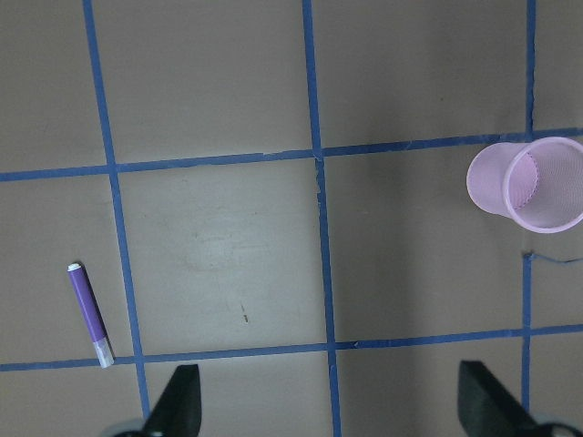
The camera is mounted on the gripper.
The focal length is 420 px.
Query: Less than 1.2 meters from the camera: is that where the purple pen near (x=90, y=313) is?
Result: yes
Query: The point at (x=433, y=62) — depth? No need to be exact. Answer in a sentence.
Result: The camera's distance to the point at (x=433, y=62) comes out to 0.47 meters.
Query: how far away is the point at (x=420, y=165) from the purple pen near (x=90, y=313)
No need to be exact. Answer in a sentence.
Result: In the real scene, the purple pen near (x=90, y=313) and the point at (x=420, y=165) are separated by 0.43 meters, point to point.
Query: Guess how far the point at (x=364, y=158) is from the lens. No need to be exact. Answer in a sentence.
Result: The distance from the camera to the point at (x=364, y=158) is 0.49 meters.
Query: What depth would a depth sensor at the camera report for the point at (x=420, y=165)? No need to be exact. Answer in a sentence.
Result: The camera sees the point at (x=420, y=165) at a depth of 0.49 meters.
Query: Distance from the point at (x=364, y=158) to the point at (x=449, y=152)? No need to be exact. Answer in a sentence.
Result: Measured point to point, the point at (x=449, y=152) and the point at (x=364, y=158) are 0.10 meters apart.
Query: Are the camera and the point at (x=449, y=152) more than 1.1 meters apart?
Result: no
